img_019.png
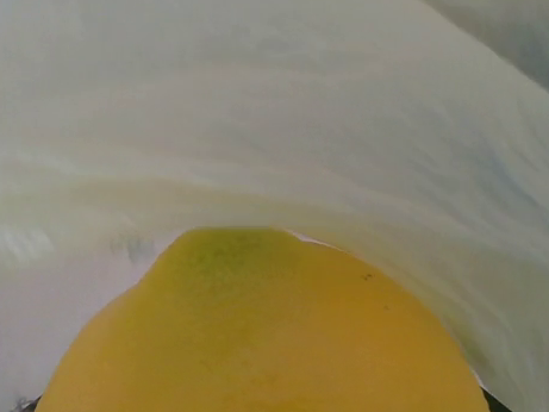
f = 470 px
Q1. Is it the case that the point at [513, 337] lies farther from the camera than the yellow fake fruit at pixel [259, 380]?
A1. yes

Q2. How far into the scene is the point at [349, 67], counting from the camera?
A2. 20.7 centimeters

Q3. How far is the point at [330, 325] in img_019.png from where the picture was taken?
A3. 7.0 centimeters

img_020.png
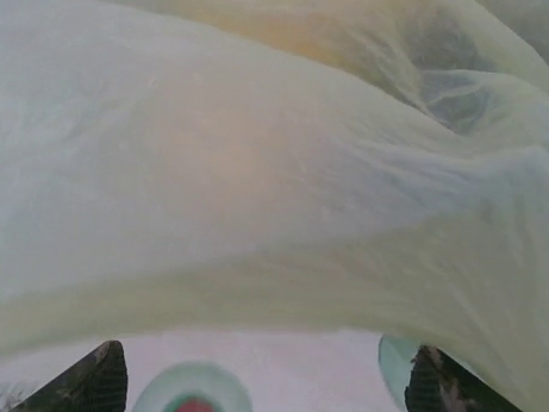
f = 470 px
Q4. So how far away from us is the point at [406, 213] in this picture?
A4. 17.7 centimeters

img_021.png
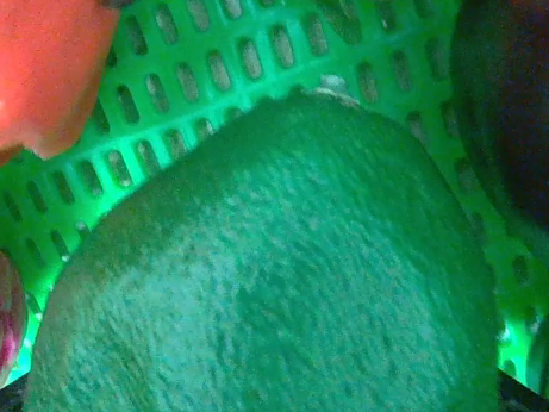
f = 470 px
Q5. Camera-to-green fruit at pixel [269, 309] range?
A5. 5.0 centimeters

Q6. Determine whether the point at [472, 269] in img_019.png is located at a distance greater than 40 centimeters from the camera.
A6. no

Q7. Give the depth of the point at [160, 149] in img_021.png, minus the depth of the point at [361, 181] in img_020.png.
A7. -8.6 centimeters

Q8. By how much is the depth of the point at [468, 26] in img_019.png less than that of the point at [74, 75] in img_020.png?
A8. 4.1 centimeters

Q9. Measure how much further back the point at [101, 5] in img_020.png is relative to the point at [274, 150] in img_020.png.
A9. 4.0 centimeters

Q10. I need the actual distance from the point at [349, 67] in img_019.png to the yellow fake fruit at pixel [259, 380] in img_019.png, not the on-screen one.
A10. 16.9 centimeters

